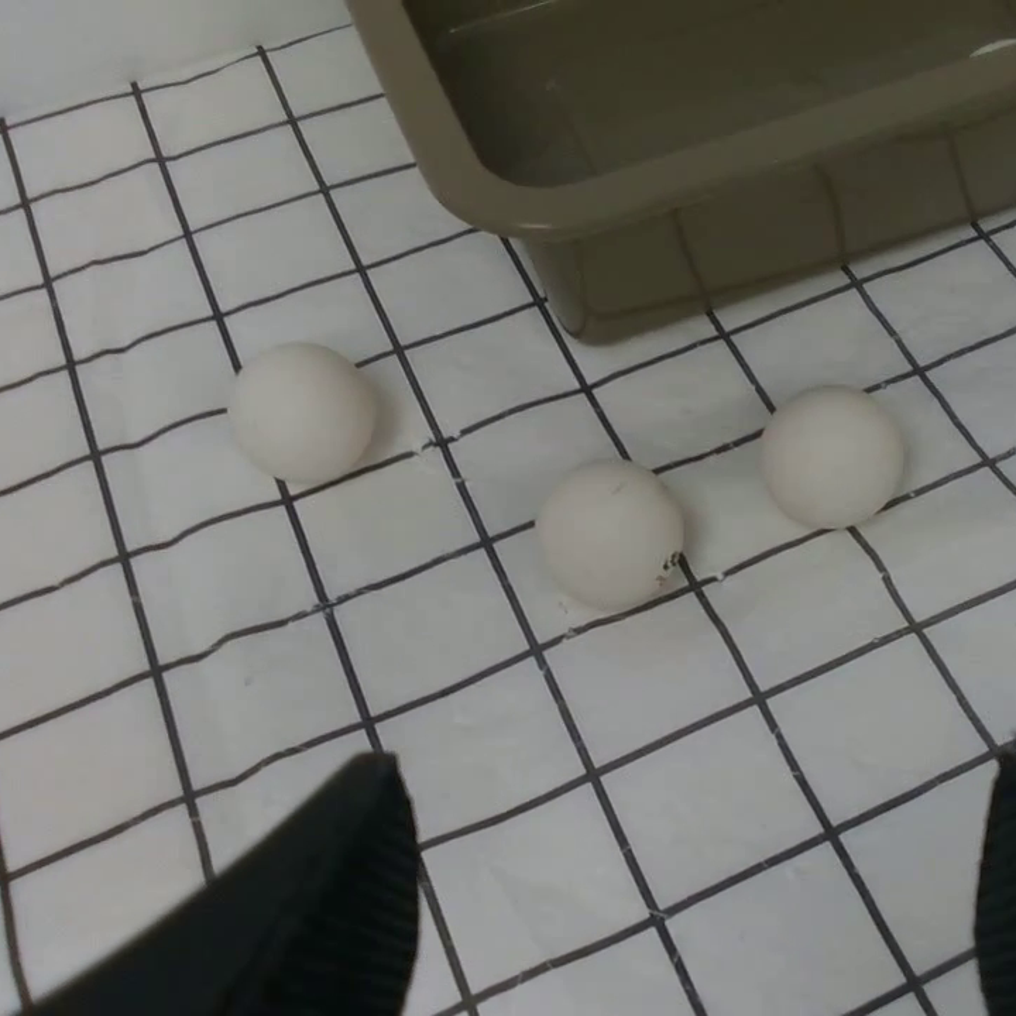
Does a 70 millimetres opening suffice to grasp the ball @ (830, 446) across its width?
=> Yes
